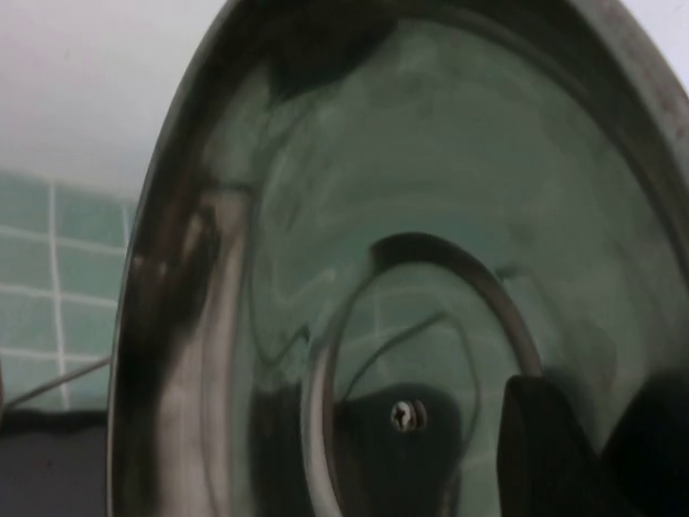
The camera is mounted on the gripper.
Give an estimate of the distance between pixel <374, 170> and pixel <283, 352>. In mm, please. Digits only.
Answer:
73
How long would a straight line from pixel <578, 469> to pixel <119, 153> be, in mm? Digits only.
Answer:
447
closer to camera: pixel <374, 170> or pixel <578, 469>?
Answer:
pixel <578, 469>
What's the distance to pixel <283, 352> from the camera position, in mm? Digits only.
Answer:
222
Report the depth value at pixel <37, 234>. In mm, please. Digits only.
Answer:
448
